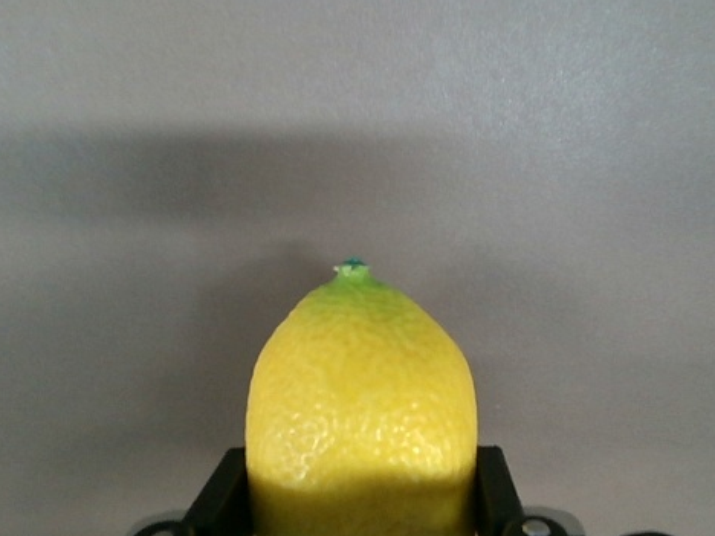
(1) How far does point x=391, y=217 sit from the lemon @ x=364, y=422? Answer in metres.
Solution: Approximately 0.088 metres.
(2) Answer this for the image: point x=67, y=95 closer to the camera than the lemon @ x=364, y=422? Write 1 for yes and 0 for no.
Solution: 0
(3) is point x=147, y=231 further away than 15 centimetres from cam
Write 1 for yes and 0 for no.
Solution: 1
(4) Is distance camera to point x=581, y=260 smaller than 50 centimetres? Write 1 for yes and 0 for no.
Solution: 1
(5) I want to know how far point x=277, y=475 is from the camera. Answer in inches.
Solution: Approximately 5.5 inches.
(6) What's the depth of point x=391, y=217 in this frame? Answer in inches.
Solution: Approximately 8.0 inches.
